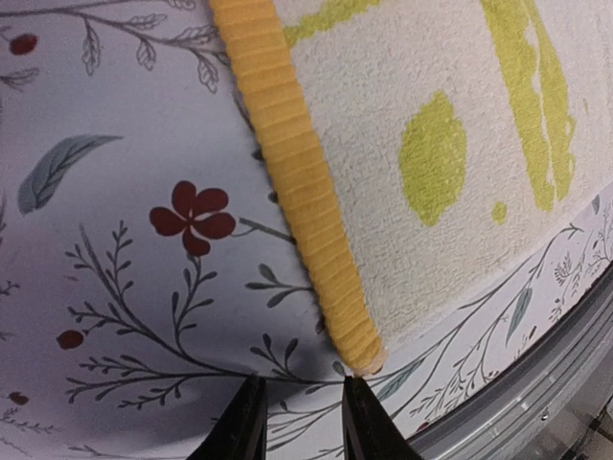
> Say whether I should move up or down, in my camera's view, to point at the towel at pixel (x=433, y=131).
up
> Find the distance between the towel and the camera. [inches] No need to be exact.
4 inches
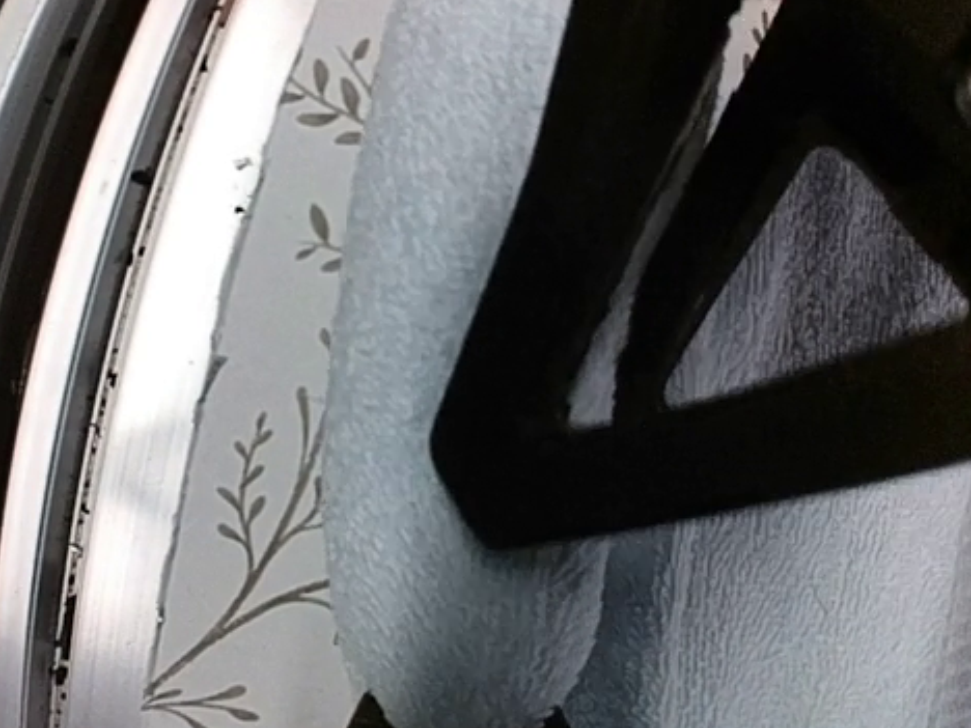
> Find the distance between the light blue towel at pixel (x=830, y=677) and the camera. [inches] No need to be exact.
5 inches
